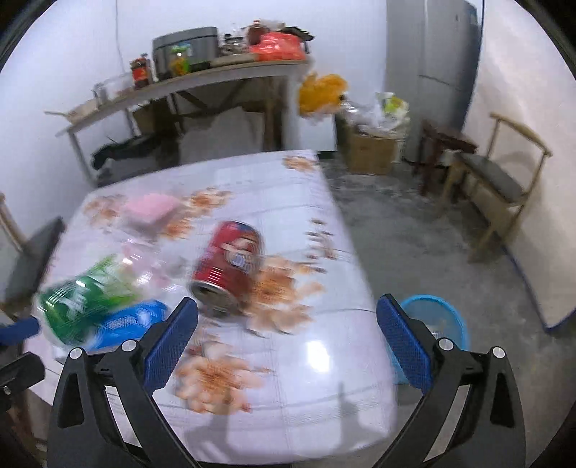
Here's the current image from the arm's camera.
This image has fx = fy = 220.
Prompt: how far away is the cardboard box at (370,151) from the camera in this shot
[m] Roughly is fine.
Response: 1.27 metres

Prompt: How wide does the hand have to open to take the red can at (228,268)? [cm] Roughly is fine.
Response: 6 centimetres

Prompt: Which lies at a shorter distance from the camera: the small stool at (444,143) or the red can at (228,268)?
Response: the red can

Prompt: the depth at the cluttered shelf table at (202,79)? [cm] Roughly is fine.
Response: 57 centimetres

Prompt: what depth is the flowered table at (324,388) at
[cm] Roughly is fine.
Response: 18 centimetres

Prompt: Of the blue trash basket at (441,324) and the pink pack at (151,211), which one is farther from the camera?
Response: the blue trash basket

